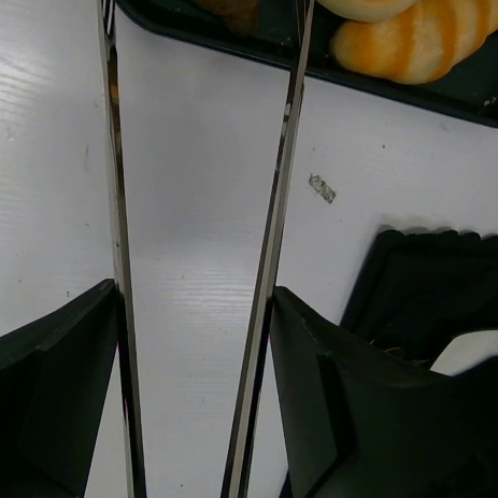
The bread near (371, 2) left of the hand?
Answer:
No.
Which horizontal direction does the black tray near (497, 95) take toward the bread in this image, right or left?
Answer:
left
Suppose the black tray near (497, 95) doesn't move. Would the bread have to travel farther from the camera or closer to the camera to reach it?
Answer:
farther
Vertically in the frame, which direction is the bread from the black tray near (497, 95): down or up?
Answer:
up
